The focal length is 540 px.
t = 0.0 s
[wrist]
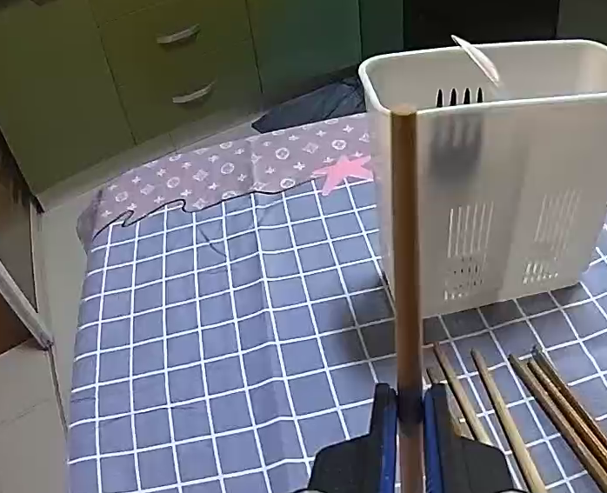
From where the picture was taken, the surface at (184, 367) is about 34.0 cm away.
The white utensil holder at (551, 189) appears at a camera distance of 26.1 cm.
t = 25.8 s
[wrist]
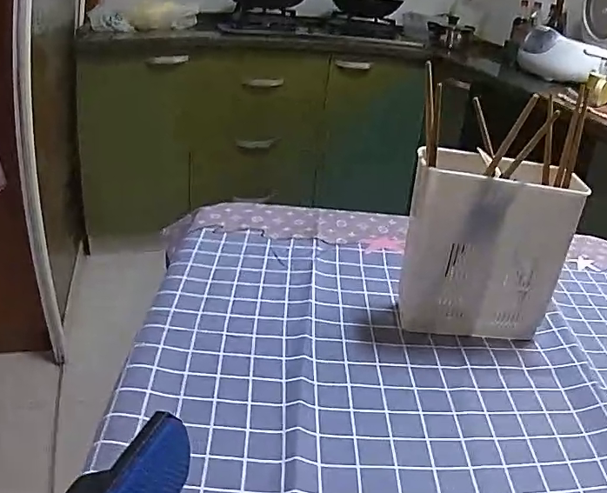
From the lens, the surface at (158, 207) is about 191.2 cm away.
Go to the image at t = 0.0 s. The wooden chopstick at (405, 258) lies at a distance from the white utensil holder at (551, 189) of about 18.8 cm.
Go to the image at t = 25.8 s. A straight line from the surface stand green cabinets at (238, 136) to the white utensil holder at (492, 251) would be 152.5 cm long.
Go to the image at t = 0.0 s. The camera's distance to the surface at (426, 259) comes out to 29.1 cm.
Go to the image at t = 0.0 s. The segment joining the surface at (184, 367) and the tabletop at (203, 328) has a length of 3.2 cm.
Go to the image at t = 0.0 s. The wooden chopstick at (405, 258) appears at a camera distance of 11.1 cm.
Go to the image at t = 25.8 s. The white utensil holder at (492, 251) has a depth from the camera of 42.4 cm.
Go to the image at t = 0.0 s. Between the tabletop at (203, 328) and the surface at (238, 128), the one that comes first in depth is the tabletop at (203, 328).
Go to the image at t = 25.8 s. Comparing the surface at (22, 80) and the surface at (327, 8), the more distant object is the surface at (327, 8).
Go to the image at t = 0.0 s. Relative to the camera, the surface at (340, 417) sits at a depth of 29.7 cm.
